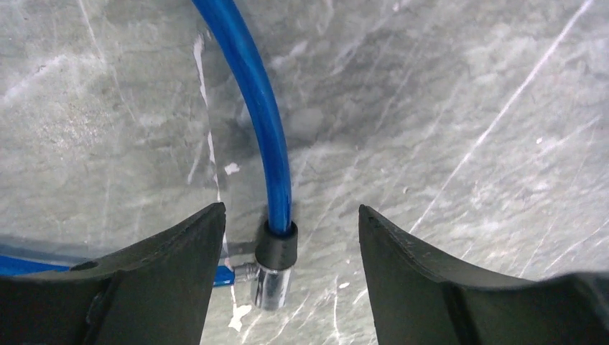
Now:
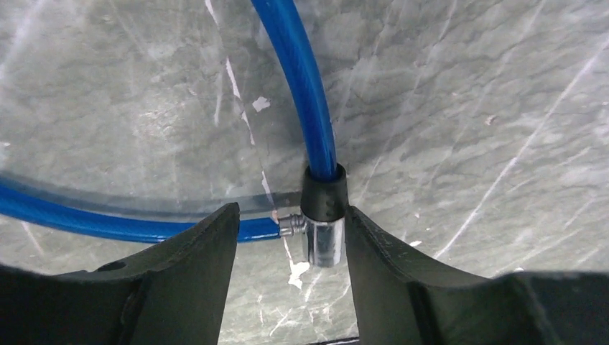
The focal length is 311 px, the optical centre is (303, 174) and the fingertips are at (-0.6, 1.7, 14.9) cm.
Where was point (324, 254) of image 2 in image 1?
[272, 298]
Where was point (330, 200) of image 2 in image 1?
[284, 252]
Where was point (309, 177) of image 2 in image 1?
[266, 229]
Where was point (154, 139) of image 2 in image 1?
[124, 192]
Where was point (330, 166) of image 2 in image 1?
[286, 219]
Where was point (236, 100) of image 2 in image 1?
[211, 165]
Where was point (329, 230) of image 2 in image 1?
[279, 277]
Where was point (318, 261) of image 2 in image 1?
[265, 304]
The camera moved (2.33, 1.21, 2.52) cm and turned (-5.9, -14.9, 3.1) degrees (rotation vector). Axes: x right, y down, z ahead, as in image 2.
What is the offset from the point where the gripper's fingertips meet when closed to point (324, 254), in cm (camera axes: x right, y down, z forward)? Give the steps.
Match in image 1: (272, 298)
Lens distortion: small
Corrected for the turn = (272, 298) rotated by (5.9, 14.9, -3.1) degrees = (359, 262)
Parallax in x = 359 - 324 = 35 px
Pixels from centre = 359 - 303 = 56 px
Depth = (focal length · move right - pixels from centre · move ahead) / parallax = (311 · 2.33 - 56 · 2.52) / 35 = (724.63 - 141.12) / 35 = 583.51 / 35 = 16.7 cm
Right of the camera = (x - centre x) · depth / focal length = (324 - 303) · 16.7 / 311 = 1.1 cm
Down from the camera = (y - centre y) · depth / focal length = (254 - 174) · 16.7 / 311 = 4.3 cm
From the fingertips = (right, down, depth) - fingertips = (1.1, 4.3, 16.7) - (-0.6, 1.7, 14.9) = (1.7, 2.6, 1.8) cm
Between the fingers? no
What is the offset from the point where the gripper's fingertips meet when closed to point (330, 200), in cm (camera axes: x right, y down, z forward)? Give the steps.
Match in image 1: (284, 252)
Lens distortion: small
Corrected for the turn = (284, 252) rotated by (5.9, 14.9, -3.1) degrees = (369, 218)
Parallax in x = 369 - 330 = 39 px
Pixels from centre = 369 - 303 = 66 px
Depth = (focal length · move right - pixels from centre · move ahead) / parallax = (311 · 2.33 - 66 · 2.52) / 39 = (724.63 - 166.32) / 39 = 558.31 / 39 = 14.3 cm
Right of the camera = (x - centre x) · depth / focal length = (330 - 303) · 14.3 / 311 = 1.2 cm
Down from the camera = (y - centre y) · depth / focal length = (200 - 174) · 14.3 / 311 = 1.2 cm
From the fingertips = (right, down, depth) - fingertips = (1.2, 1.2, 14.3) - (-0.6, 1.7, 14.9) = (1.8, -0.5, -0.6) cm
Between the fingers? yes
